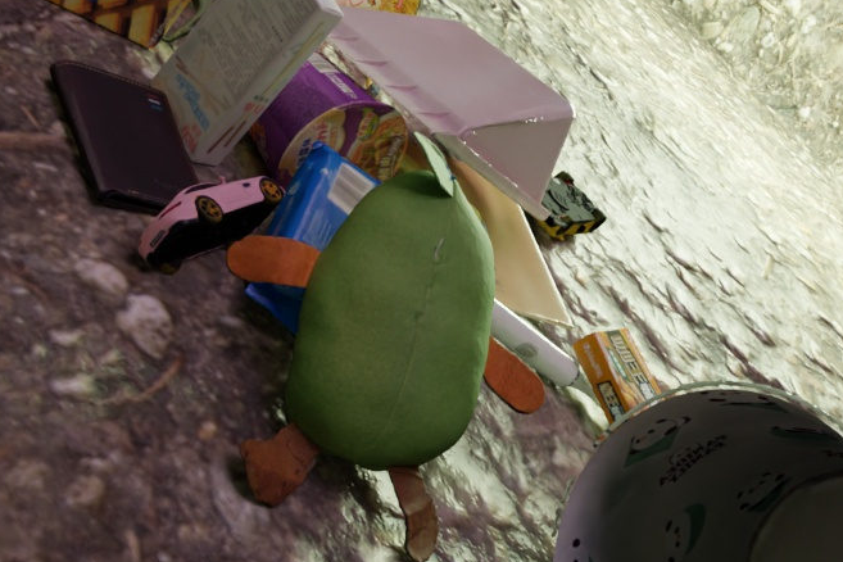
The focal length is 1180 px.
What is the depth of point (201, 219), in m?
0.739
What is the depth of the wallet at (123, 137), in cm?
79.6
